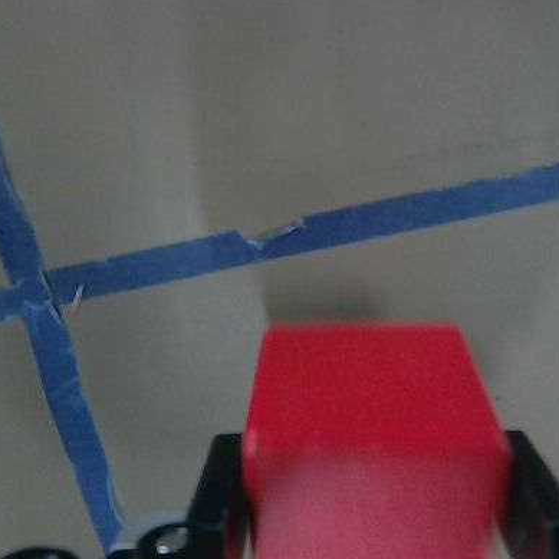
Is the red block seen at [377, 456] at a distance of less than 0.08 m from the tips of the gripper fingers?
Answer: yep
